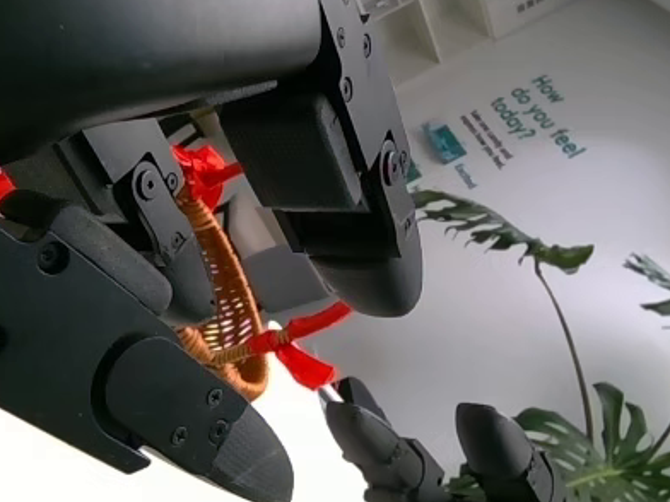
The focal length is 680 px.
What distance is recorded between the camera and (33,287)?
0.086 meters

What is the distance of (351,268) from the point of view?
0.537 feet

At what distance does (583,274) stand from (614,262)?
0.142 m

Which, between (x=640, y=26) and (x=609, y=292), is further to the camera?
(x=640, y=26)

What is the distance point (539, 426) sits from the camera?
171.1 cm

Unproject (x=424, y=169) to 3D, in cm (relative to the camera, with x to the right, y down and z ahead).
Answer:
(50.0, -45.6, 381.4)

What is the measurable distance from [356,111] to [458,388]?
3018mm

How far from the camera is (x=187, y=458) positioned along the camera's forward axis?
0.106 metres

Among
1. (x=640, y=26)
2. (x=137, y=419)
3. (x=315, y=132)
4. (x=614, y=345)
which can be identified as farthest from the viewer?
(x=640, y=26)

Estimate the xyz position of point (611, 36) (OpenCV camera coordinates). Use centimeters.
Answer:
(154.0, -120.1, 379.6)

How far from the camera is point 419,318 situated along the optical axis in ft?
10.785

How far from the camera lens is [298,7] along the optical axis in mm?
88

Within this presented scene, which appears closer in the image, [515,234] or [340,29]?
[340,29]

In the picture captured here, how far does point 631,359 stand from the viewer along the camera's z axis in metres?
2.803

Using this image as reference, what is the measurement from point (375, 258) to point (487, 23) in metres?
4.301

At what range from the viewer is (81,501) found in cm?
32.8

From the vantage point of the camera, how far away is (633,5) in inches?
152.11

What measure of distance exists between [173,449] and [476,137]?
12.558 ft

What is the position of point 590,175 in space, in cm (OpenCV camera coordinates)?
(125.6, -37.5, 336.1)

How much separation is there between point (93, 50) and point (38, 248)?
0.118 feet

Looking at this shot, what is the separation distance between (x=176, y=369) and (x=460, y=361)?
3081 mm

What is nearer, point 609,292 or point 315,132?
point 315,132

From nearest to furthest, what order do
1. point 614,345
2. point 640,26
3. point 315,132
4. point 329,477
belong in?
point 315,132
point 329,477
point 614,345
point 640,26
